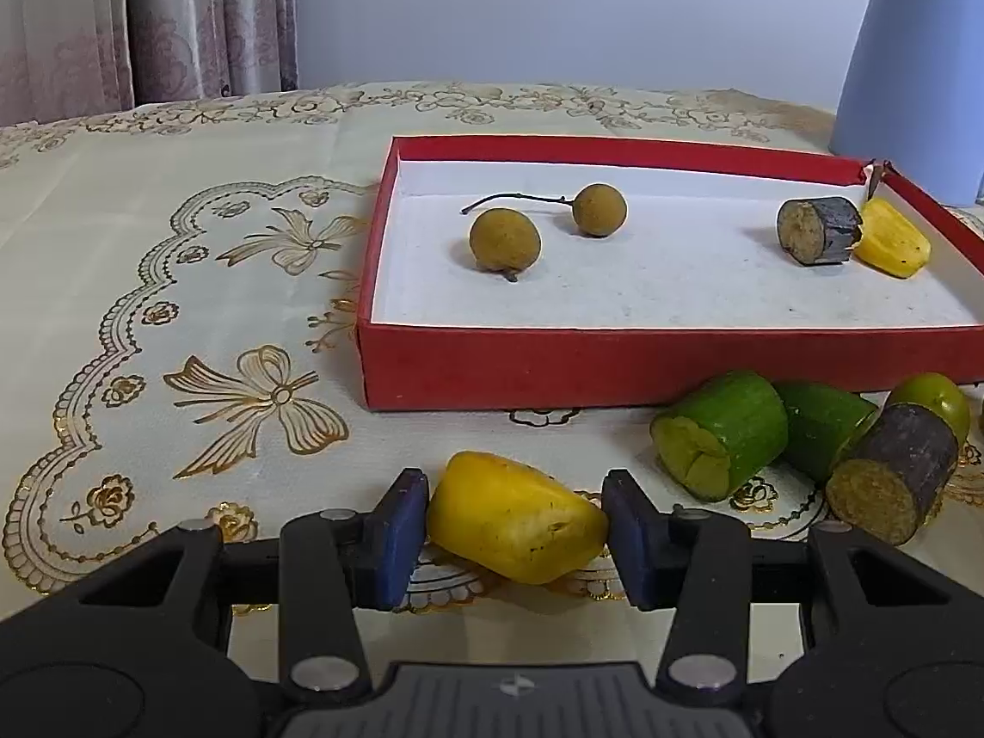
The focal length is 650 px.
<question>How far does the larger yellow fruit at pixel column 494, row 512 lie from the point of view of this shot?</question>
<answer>14.0 centimetres</answer>
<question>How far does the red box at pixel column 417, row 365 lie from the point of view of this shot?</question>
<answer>20.0 centimetres</answer>
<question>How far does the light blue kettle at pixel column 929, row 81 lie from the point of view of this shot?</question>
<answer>41.1 centimetres</answer>
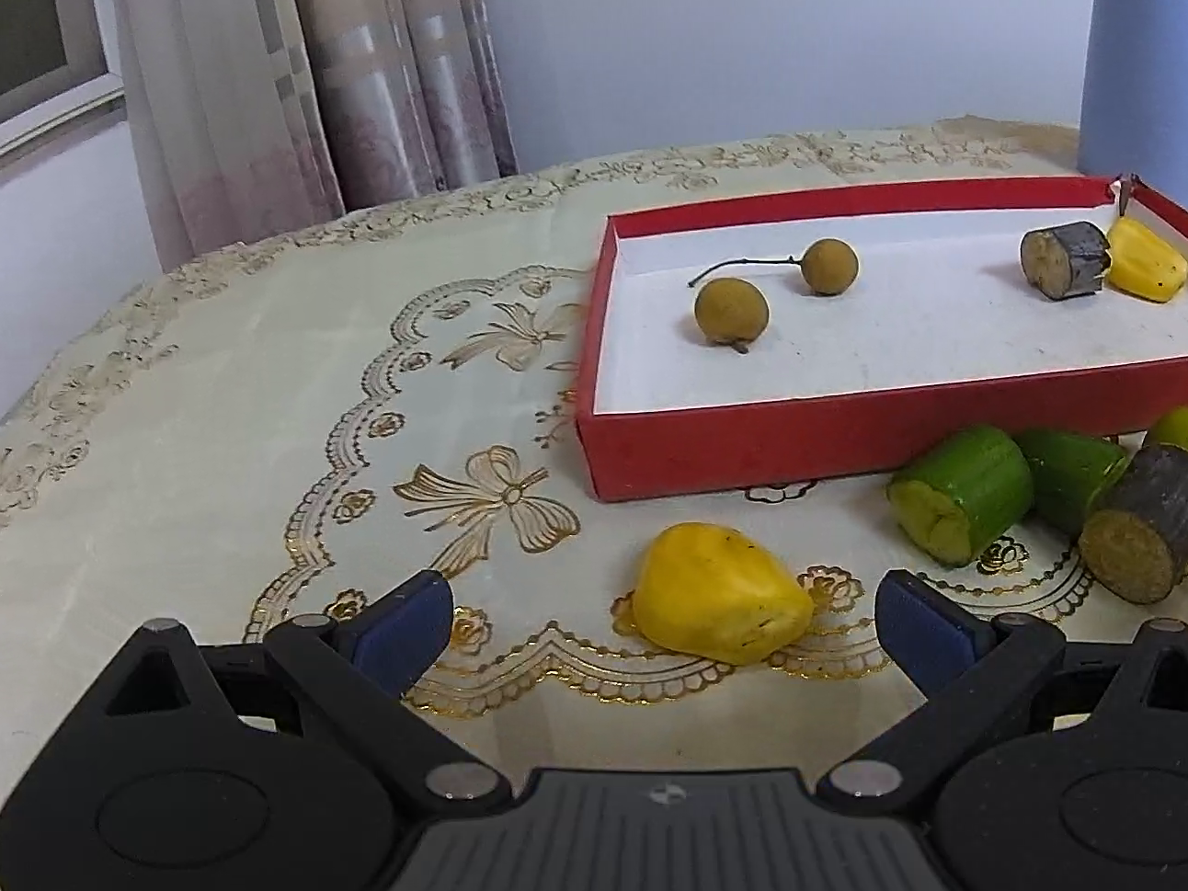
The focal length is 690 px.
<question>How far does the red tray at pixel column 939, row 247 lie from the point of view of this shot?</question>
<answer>34.9 centimetres</answer>
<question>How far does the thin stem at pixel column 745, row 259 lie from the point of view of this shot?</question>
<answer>36.2 centimetres</answer>
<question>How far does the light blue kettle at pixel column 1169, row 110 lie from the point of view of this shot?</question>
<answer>36.4 centimetres</answer>
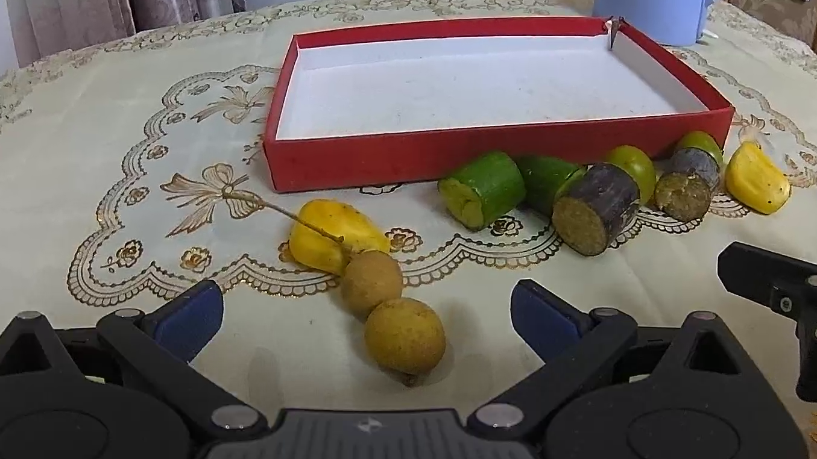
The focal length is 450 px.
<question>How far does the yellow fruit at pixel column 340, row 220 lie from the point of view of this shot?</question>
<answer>20.1 centimetres</answer>
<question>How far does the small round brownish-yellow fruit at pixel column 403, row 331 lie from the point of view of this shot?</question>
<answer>15.5 centimetres</answer>
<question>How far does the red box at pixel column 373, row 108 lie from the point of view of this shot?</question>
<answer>32.9 centimetres</answer>
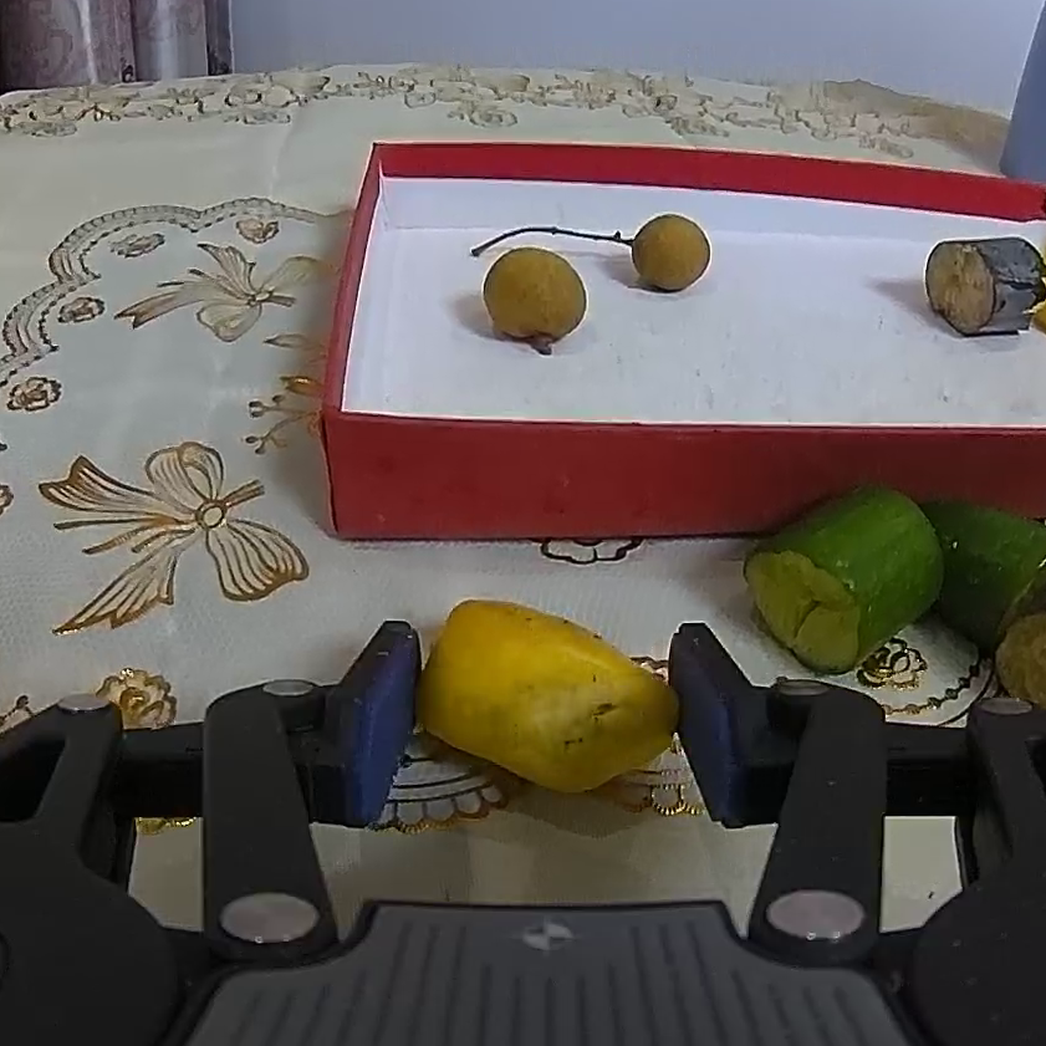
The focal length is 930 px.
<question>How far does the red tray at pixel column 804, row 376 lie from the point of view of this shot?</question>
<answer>28.5 centimetres</answer>
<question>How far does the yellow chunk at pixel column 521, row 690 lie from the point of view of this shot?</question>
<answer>13.8 centimetres</answer>
